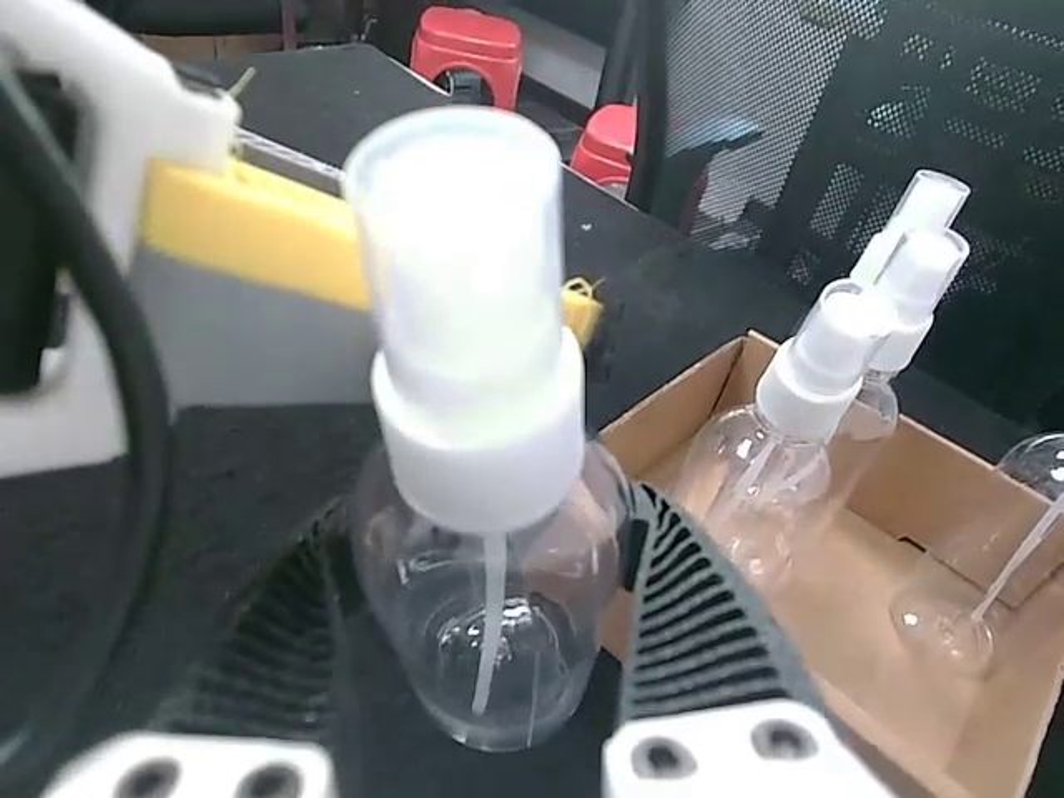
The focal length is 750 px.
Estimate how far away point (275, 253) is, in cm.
13.5
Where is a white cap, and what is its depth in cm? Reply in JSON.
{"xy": [810, 381], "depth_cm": 19.9}
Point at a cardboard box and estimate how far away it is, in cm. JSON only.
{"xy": [940, 732], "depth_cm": 26.3}
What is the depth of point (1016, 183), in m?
0.540
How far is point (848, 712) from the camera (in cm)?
20.4
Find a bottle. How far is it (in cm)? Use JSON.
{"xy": [489, 514], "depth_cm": 10.5}
